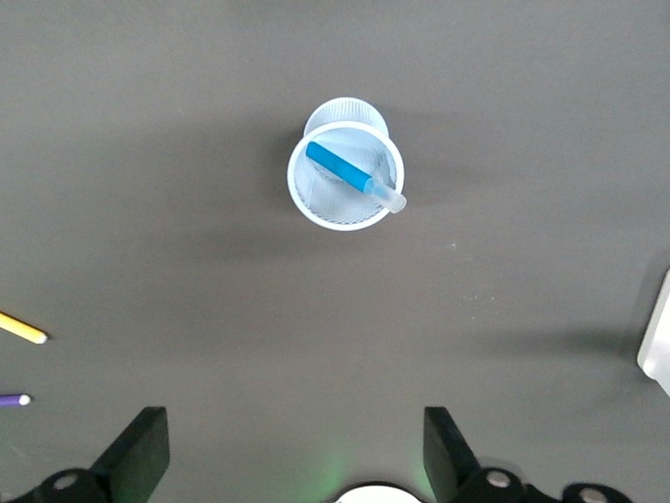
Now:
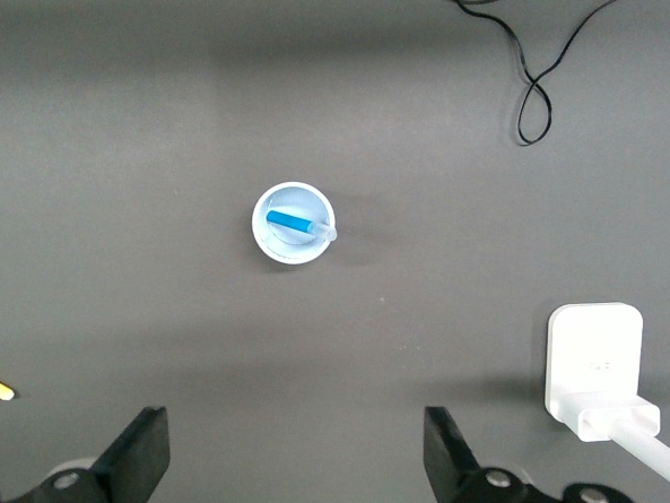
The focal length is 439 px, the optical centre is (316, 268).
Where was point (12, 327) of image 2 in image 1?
[25, 273]
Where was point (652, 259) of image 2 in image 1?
out of view
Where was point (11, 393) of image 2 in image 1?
[44, 337]
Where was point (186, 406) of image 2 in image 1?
[225, 350]
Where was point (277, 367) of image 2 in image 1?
[323, 316]
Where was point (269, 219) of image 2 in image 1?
[311, 159]
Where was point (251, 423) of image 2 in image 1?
[296, 367]
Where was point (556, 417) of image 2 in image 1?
[648, 374]
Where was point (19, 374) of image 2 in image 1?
[48, 318]
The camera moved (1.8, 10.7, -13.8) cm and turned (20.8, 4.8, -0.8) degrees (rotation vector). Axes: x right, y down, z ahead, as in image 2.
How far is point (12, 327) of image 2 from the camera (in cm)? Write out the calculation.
Same point in image 1: (25, 273)
Lens distortion: small
With the camera's turn undone = (25, 273) rotated by (-20.8, -4.8, 0.8) degrees = (-58, 442)
Shift in y = 442 - 327 = 115 px
Pixels from centre = 442 - 268 = 174 px
Depth = (focal length * move down - pixels from centre * move ahead) / shift = (439 * 10.7 - 174 * (-13.8)) / 115 = (4697.3 - (-2401.2)) / 115 = 7098.5 / 115 = 61.7 cm
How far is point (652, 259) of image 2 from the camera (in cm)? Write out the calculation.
Same point in image 1: out of view, so can't triangulate
Depth by eye ~ 58.3 cm
